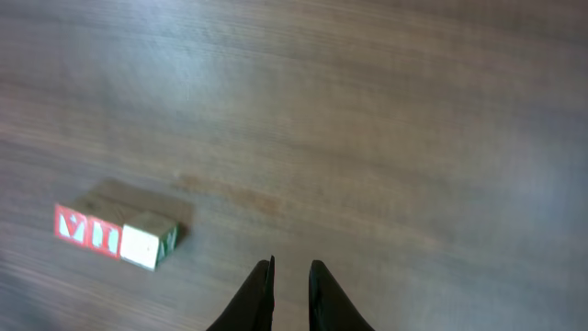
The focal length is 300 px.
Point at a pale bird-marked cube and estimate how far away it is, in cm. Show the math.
Pixel: (150, 230)
Edge pixels: (122, 231), (174, 249)
Apparent span = √((174 − 122)² + (249 − 231)²) = 55 px
Actual span ≈ 4.3 cm
Distance = focal length × actual span / apparent span = 300 × 4.3 / 55 = 23.5 cm
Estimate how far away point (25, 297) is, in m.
0.30
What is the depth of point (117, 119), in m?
0.23
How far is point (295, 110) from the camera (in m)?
0.21
